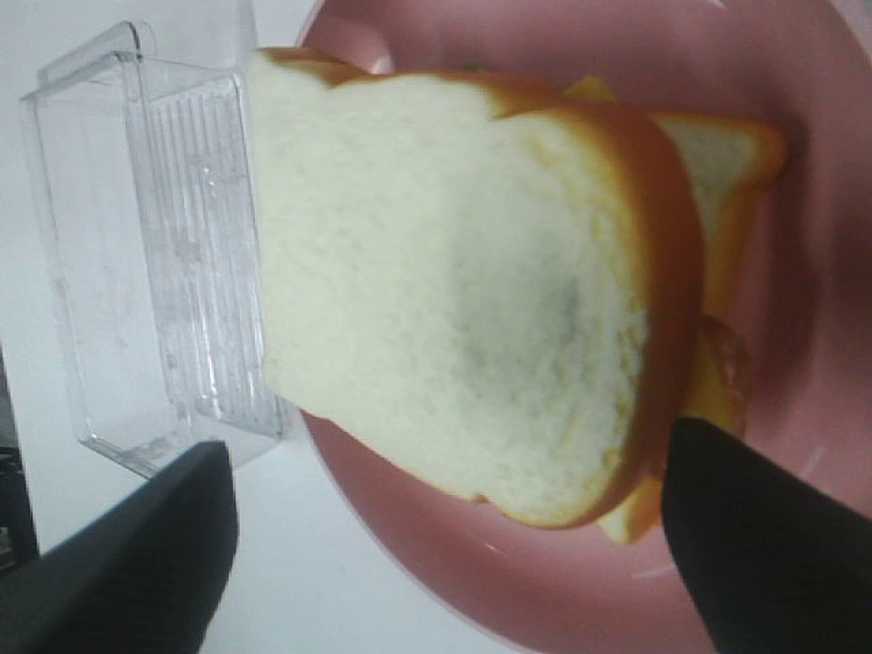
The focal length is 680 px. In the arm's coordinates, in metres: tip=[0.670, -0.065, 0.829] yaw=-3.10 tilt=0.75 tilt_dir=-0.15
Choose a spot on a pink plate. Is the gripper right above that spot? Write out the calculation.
Pink plate: pixel (785, 61)
Going straight down, the gripper lands at: (528, 429)
Offset right in the picture ≈ 0.029 m
Offset up in the picture ≈ 0.074 m
Picture right, in the arm's axes = (cos(yaw), sin(yaw)) = (cos(-3.10), sin(-3.10)) = (-0.999, -0.042)
Picture up, in the arm's axes = (-sin(yaw), cos(yaw)) = (0.042, -0.999)
Move = offset right · picture right + offset up · picture up = 0.029 · (-0.999, -0.042) + 0.074 · (0.042, -0.999) = (-0.026, -0.075) m
New position = tip + move = (0.670, -0.065) + (-0.026, -0.075) = (0.644, -0.140) m
Length of the move = √((-0.026)² + (-0.075)²) = 0.079 m
Lined up (within 0.02 m)? 0.079 ≥ 0.02, so no
